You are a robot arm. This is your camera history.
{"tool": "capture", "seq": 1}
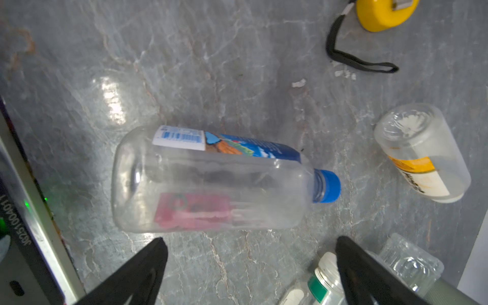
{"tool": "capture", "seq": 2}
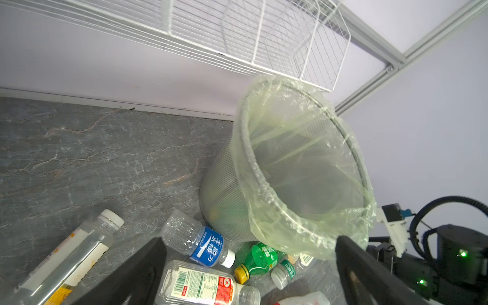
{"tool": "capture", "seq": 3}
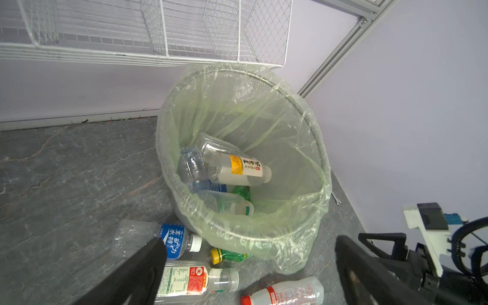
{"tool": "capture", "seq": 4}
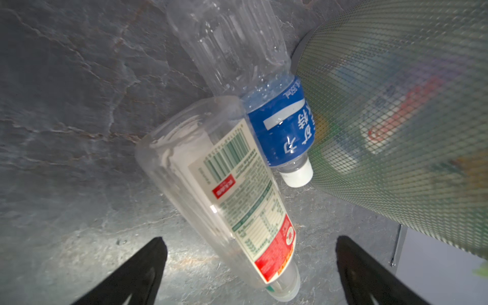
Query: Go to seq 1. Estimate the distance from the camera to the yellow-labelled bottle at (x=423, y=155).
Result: 18.2 cm
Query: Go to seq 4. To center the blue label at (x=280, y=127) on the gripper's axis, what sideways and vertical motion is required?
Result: 2.3 cm right, 4.8 cm up
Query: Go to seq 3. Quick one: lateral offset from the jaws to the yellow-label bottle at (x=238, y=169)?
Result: 1.6 cm left
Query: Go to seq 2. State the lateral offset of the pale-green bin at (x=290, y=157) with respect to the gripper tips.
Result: 11.0 cm right
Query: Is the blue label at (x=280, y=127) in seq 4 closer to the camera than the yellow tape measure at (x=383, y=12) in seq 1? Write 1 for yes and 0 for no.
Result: 1
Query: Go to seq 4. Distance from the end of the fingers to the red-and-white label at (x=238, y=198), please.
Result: 2.7 cm
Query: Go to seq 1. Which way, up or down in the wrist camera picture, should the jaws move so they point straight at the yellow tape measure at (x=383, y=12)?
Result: up
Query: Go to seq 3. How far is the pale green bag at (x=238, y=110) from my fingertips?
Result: 28.8 cm
